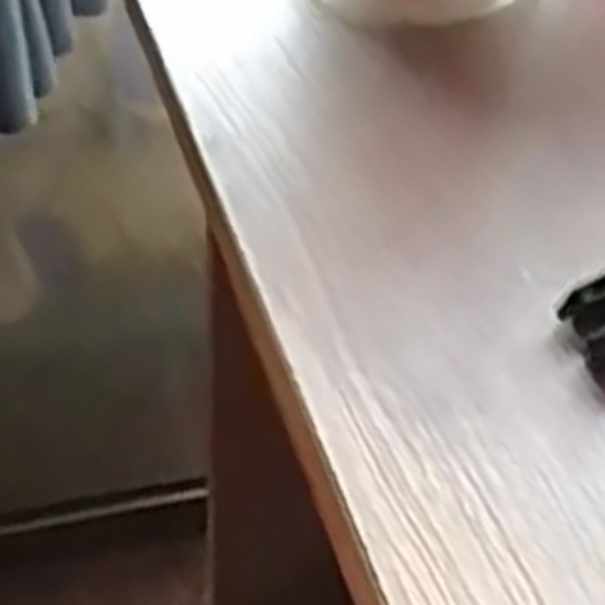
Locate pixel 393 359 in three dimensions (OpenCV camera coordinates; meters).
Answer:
(0.031, 0.019, 0.466)

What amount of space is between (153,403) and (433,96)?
3.102ft

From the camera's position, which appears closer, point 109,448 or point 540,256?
point 540,256

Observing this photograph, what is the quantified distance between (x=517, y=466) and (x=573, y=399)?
36 mm

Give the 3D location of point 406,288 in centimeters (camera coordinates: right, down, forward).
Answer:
(3.7, -0.5, 49.4)

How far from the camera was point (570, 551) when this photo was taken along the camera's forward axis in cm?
42.5

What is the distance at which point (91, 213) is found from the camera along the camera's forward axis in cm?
134.6

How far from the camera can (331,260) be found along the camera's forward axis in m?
0.500

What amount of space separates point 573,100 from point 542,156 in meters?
0.039

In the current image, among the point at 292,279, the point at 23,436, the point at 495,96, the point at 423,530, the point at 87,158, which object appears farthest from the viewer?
the point at 23,436

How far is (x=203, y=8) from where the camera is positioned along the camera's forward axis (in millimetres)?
601

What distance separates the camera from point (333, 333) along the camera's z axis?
1.541ft

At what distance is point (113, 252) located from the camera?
1.387 meters

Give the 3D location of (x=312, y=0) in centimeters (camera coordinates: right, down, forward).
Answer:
(0.4, -13.6, 61.3)

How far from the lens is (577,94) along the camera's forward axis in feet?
1.885

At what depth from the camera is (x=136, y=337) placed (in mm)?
1436

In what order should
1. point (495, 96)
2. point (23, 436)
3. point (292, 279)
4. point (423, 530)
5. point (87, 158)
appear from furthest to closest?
point (23, 436), point (87, 158), point (495, 96), point (292, 279), point (423, 530)

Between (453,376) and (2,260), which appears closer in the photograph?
(453,376)

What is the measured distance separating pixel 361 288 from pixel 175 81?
0.135 m

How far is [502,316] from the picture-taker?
48.4 cm

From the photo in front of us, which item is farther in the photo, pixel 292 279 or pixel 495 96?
pixel 495 96

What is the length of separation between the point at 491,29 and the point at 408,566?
27.6cm

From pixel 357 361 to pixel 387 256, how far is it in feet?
0.194
